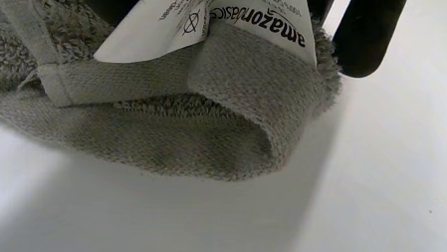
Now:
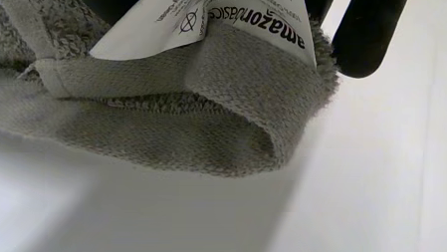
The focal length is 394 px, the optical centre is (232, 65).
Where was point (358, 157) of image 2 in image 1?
[396, 99]
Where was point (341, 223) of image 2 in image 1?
[386, 166]
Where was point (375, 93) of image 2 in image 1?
[406, 36]
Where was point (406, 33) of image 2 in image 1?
out of view
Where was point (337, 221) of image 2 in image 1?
[381, 164]
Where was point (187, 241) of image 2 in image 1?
[213, 182]
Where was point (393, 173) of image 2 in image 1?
[435, 117]
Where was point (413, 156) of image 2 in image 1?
out of view
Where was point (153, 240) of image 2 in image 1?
[173, 180]
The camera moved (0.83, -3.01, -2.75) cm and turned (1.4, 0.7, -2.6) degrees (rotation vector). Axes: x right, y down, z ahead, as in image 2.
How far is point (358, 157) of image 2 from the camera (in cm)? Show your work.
Match in image 1: (396, 99)
Lens distortion: small
Without the rotation = (396, 99) rotated by (-1.4, -0.7, 2.6) degrees = (389, 116)
Parallax in y = 116 - 157 = -41 px
Pixels from centre = 116 - 65 = 51 px
Depth = (focal length * move down - pixels from centre * move ahead) / parallax = (394 * (-3.01) - 51 * (-2.75)) / (-41) = (-1185.94 - (-140.25)) / (-41) = -1045.69 / (-41) = 25.5 cm
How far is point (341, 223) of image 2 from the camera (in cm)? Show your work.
Match in image 1: (386, 166)
Lens distortion: small
Without the rotation = (386, 166) rotated by (-1.4, -0.7, 2.6) degrees = (377, 183)
Parallax in y = 183 - 223 = -40 px
Pixels from centre = 183 - 65 = 118 px
Depth = (focal length * move down - pixels from centre * move ahead) / parallax = (394 * (-3.01) - 118 * (-2.75)) / (-40) = (-1185.94 - (-324.5)) / (-40) = -861.44 / (-40) = 21.5 cm
